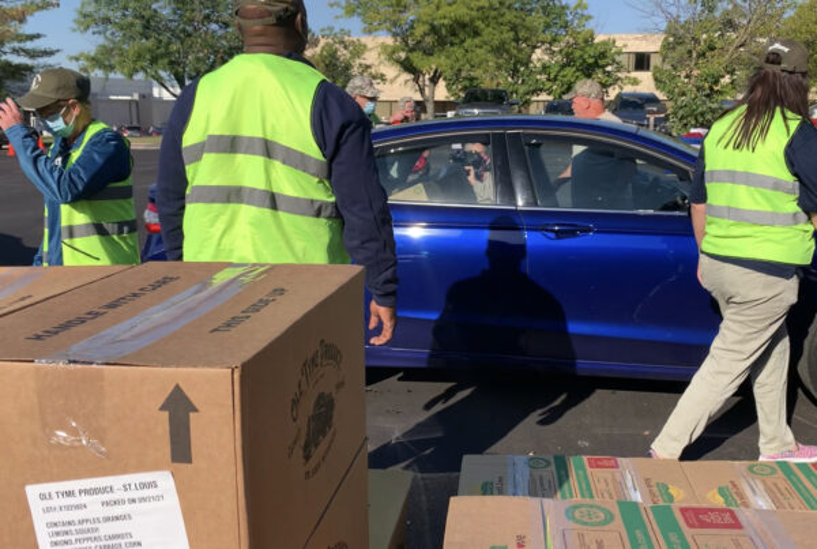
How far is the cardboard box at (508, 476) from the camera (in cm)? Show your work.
Edge pixels: (459, 474), (570, 478)
Actual size ≈ 31.5 cm
Apparent size = √((570 - 459)² + (478 - 474)²) = 111 px
Focal length ≈ 780 px
Distance from the camera = focal length · actual size / apparent size = 780 · 31.5 / 111 = 221.4 cm
